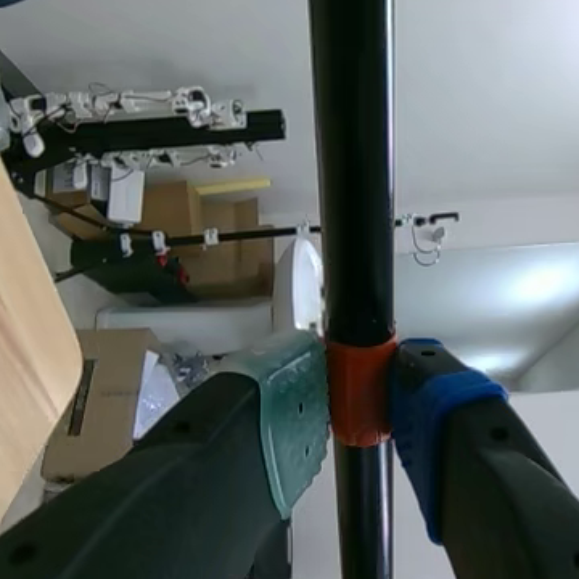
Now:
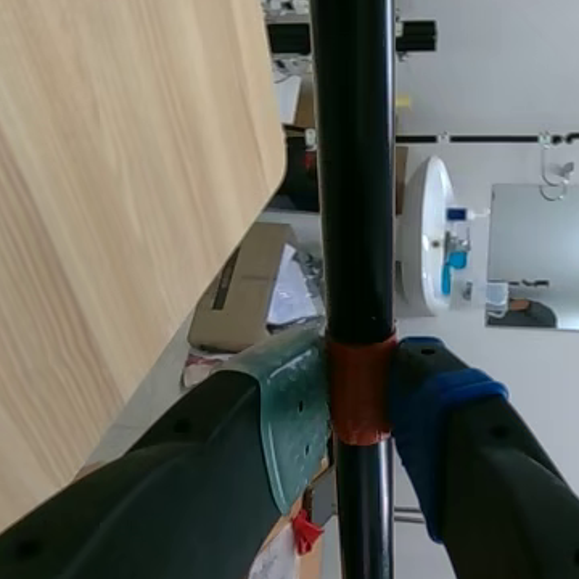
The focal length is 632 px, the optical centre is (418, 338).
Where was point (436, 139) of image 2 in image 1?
[295, 230]
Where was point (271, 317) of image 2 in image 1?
[137, 435]
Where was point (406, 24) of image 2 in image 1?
[249, 115]
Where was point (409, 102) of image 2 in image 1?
[268, 183]
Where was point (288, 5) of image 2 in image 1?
[116, 104]
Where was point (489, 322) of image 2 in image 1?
hidden
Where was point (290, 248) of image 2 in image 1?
[152, 354]
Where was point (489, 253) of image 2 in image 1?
hidden
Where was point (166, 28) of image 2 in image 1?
out of view
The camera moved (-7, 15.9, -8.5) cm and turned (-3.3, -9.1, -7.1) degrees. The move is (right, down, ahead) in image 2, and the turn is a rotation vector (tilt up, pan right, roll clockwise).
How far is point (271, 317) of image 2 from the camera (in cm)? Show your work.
Match in image 1: (137, 435)
Lens distortion: small
Without the rotation = (137, 435) rotated by (3.3, 9.1, 7.1) degrees = (244, 366)
Shift in y = 366 - 317 = 49 px
Pixels from centre = 366 - 338 = 28 px
Depth = (focal length × move down - pixels from centre × move ahead) / shift = (632 × 15.9 - 28 × (-8.5)) / 49 = (10048.8 - (-238)) / 49 = 10286.8 / 49 = 209.9 cm
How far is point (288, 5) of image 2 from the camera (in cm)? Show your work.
Match in image 1: (116, 104)
Lens distortion: small
Without the rotation = (116, 104) rotated by (3.3, 9.1, 7.1) degrees = (257, 48)
Shift in y = 48 - 5 = 43 px
Pixels from centre = 48 - 338 = -290 px
Depth = (focal length × move down - pixels from centre × move ahead) / shift = (632 × 15.9 - (-290) × (-8.5)) / 43 = (10048.8 - 2465) / 43 = 7583.8 / 43 = 176.4 cm
